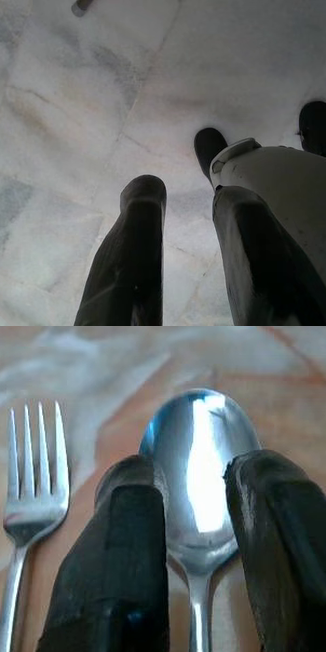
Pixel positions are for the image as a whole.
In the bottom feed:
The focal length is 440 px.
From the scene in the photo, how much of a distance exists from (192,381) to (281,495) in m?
0.123

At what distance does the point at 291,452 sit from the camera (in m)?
0.157

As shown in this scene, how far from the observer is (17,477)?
16.5 centimetres

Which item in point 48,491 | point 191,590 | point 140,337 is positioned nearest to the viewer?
point 191,590

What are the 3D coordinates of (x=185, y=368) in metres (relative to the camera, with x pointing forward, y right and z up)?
(0.195, 0.010, 0.054)

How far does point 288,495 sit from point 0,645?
0.094 metres

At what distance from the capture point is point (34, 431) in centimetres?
18.2

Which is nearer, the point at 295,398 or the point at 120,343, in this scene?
the point at 295,398

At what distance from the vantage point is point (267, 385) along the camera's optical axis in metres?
0.180

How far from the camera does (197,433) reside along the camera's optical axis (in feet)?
0.518

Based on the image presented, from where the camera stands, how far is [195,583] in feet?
0.436

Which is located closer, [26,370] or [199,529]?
[199,529]

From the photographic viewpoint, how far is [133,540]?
68 millimetres

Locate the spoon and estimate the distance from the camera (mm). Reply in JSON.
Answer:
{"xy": [199, 468], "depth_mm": 152}

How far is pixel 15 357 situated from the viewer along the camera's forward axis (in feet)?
0.722

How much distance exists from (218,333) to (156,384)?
0.146ft

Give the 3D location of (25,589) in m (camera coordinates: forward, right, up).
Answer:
(0.137, -0.043, -0.032)

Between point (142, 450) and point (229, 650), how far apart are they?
0.082 metres

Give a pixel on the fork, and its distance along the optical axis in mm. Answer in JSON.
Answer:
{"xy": [30, 499], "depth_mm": 157}
